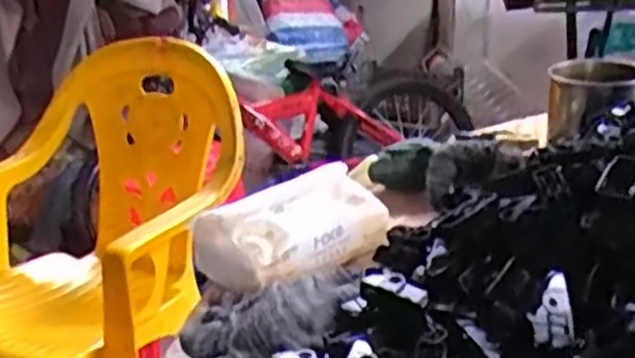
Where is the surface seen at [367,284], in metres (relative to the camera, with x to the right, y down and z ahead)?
(0.032, 0.068, 0.499)

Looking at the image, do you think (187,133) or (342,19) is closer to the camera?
(187,133)

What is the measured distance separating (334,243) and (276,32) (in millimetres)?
2251

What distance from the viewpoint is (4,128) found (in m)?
2.395

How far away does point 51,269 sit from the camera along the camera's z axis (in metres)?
1.499

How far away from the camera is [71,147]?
2.101 meters

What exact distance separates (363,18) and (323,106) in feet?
2.021

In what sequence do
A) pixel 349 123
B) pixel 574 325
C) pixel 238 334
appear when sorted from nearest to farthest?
1. pixel 574 325
2. pixel 238 334
3. pixel 349 123

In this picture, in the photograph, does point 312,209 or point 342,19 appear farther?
point 342,19

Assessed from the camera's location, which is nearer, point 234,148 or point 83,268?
point 234,148

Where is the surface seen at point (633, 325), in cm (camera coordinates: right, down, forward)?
(16.8, 7.8, 41.6)

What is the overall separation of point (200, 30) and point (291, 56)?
1.046ft

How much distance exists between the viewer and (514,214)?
0.533 m

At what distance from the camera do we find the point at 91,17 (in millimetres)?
2411

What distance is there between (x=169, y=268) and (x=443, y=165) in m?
0.818

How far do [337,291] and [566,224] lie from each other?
15.7 cm

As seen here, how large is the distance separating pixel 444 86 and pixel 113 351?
160.7 cm

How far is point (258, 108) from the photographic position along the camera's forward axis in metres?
2.267

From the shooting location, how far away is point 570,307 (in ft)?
1.504

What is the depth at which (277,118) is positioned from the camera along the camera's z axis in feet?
7.677

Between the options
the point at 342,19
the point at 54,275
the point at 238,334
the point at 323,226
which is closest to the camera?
the point at 238,334

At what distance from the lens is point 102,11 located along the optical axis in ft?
7.877

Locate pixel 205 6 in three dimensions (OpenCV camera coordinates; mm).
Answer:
(-330, -505, 2319)
